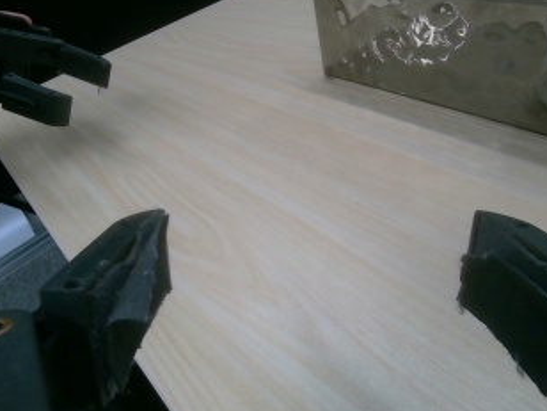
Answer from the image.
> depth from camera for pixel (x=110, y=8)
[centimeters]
around 115.5 cm
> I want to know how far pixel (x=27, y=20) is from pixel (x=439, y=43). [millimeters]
around 322 mm
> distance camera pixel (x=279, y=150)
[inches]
around 10.9 in
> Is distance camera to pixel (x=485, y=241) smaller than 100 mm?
yes
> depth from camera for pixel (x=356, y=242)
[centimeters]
around 20.2 cm
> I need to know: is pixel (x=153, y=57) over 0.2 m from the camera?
yes
